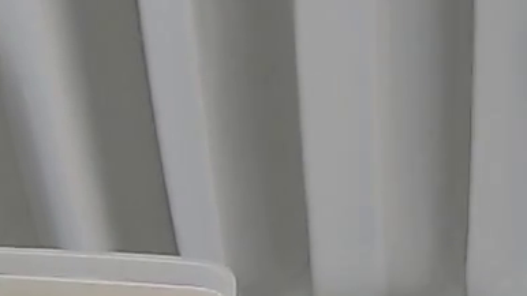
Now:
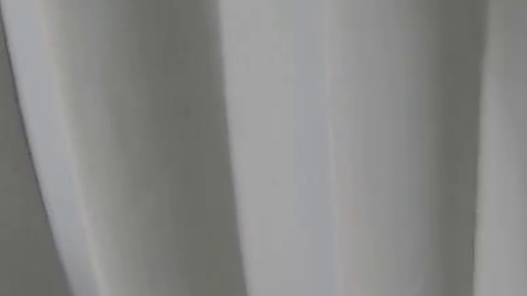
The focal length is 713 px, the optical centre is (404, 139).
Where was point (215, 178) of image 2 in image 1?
[285, 77]
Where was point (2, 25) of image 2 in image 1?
out of view
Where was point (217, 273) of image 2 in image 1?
[283, 151]
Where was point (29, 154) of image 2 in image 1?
[145, 62]
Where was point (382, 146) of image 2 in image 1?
[408, 49]
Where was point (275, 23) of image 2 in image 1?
out of view
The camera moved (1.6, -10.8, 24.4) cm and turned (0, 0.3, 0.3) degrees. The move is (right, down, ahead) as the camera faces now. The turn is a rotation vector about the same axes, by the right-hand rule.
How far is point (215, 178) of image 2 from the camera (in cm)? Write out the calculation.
Match in image 1: (285, 77)
Lens distortion: small
Corrected for the turn = (285, 77) rotated by (0, -0.3, -0.3) degrees = (281, 78)
Disparity in y = 78 - 178 = -100 px
Pixels from centre = 78 - 139 = -61 px
Depth = (focal length * move down - pixels from centre * move ahead) / disparity = (713 * (-10.8) - (-61) * 24.4) / (-100) = (-7700.4 - (-1488.4)) / (-100) = -6212 / (-100) = 62.1 cm
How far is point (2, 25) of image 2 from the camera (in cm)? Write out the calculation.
Match in image 1: out of view, so can't triangulate
Estimated depth ~ 55.4 cm
